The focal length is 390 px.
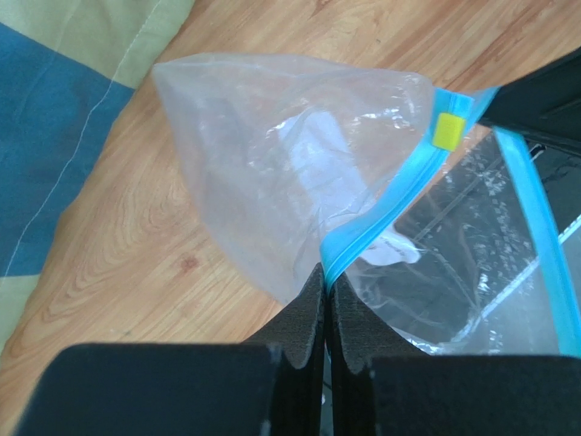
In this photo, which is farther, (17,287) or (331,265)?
(17,287)

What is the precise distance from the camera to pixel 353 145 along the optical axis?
0.332m

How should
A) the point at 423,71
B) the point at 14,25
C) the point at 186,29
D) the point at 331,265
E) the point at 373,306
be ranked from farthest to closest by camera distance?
the point at 373,306
the point at 423,71
the point at 186,29
the point at 14,25
the point at 331,265

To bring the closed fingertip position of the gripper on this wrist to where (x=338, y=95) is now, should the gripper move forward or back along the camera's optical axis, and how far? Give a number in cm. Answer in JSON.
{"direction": "forward", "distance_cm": 16.7}

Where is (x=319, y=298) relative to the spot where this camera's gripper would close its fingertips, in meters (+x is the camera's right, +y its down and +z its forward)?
(-0.007, 0.001, -0.042)

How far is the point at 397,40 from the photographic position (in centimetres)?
35.7

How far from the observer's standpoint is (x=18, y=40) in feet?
0.738

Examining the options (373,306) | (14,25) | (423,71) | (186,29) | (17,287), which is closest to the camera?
(14,25)

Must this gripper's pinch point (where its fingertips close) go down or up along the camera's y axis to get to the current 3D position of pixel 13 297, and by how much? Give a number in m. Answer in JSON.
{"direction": "down", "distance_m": 0.039}

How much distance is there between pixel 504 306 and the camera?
0.433m

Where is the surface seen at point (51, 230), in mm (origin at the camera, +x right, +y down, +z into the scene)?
(-178, 9, 314)

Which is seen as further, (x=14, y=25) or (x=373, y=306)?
(x=373, y=306)

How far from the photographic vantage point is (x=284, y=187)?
12.61 inches

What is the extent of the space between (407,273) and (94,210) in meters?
0.304

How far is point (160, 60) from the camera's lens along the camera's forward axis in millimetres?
335

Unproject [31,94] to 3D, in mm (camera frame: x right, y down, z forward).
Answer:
(-150, -72, 245)

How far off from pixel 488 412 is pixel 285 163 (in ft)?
0.961

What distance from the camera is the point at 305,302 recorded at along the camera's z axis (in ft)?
0.340

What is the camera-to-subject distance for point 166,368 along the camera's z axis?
0.033 m

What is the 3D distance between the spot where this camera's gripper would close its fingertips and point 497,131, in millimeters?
141

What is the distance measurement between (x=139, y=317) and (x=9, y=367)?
11.8 cm

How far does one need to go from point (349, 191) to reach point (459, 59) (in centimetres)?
17.5

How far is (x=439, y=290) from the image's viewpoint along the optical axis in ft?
1.374

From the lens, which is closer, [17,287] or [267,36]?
[17,287]

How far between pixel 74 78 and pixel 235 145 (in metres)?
0.109

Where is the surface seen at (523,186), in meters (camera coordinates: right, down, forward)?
(0.130, -0.018, 0.206)

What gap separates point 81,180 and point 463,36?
1.179 ft
